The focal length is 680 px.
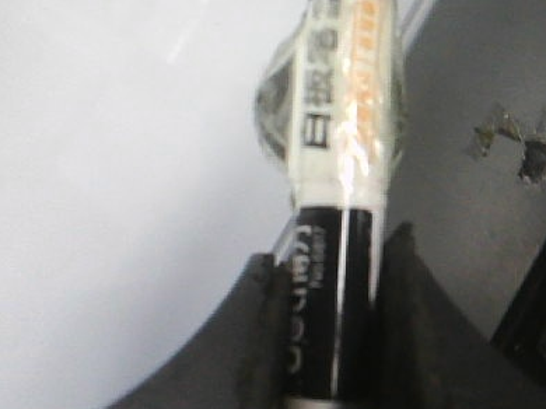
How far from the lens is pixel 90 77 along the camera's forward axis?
33.5 cm

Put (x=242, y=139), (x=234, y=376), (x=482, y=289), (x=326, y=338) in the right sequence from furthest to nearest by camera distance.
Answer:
1. (x=482, y=289)
2. (x=242, y=139)
3. (x=326, y=338)
4. (x=234, y=376)

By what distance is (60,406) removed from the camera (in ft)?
1.351

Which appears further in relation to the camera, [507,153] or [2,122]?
[507,153]

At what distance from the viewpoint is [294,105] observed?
110mm

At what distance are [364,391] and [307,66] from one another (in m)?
0.051

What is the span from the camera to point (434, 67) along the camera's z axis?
110.5 centimetres

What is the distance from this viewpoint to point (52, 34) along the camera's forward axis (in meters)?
0.315

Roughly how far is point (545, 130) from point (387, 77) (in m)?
1.044

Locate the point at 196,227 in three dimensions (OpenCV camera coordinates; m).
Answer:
(-0.045, 0.013, 0.418)

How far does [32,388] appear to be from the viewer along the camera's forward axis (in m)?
0.393

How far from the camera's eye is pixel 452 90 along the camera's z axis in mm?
1096

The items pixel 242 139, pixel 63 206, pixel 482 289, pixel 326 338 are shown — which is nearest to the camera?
pixel 326 338

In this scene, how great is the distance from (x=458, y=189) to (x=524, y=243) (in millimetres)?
130

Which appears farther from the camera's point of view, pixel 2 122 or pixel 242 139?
pixel 242 139

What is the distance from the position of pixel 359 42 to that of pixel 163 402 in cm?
6.1

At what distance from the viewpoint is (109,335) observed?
16.22 inches

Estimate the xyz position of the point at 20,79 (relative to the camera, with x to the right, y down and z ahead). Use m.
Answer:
(-0.112, -0.056, 0.316)

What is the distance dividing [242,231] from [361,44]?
34.3cm

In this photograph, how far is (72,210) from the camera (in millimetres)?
361

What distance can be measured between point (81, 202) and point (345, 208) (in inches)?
10.96

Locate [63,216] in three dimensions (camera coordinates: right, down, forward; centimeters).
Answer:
(-10.4, 0.5, 35.9)

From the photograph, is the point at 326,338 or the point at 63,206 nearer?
the point at 326,338
